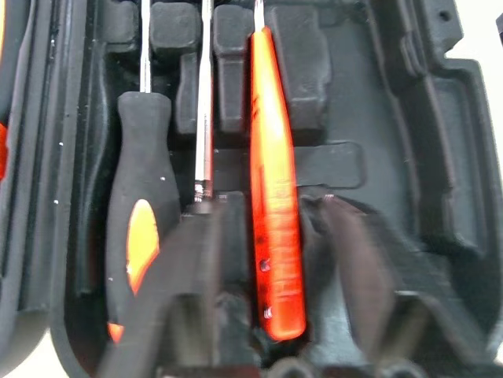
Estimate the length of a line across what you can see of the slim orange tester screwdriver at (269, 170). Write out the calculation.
Real span ≈ 1.6 cm
Endpoints: (249, 172), (295, 169)
Apparent span = sqrt((295 - 249)^2 + (172 - 169)^2) = 46 px
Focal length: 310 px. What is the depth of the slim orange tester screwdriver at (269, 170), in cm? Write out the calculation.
Distance from the camera = focal length * real span / apparent span = 310 * 1.6 / 46 = 10.8 cm
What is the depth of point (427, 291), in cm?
6.5
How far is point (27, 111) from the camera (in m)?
0.096
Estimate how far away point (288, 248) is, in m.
0.095
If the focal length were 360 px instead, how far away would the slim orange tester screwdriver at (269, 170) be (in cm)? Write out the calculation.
Distance from the camera = focal length * real span / apparent span = 360 * 1.6 / 46 = 12.5 cm
